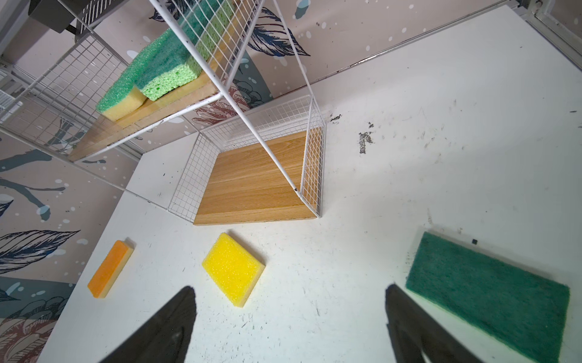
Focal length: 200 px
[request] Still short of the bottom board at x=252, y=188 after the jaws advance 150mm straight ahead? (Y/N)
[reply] Y
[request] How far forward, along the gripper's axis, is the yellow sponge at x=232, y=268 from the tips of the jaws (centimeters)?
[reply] approximately 18.6cm
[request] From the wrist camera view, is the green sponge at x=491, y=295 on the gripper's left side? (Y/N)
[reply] N
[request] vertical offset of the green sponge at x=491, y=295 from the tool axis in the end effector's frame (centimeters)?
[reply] down 9.9cm
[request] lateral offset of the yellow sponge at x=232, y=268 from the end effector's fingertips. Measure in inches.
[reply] left 3.7in
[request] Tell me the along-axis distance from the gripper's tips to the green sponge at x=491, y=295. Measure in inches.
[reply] approximately 2.6in
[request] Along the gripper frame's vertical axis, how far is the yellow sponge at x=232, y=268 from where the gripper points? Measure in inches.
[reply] down 7.8in
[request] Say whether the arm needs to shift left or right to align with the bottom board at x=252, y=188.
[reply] left
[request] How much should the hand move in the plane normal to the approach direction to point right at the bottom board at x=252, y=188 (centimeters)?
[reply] left 7.5cm, down 12.2cm
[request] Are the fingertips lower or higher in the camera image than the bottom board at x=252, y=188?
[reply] lower
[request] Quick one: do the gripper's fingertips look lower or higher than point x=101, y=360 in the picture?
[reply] higher
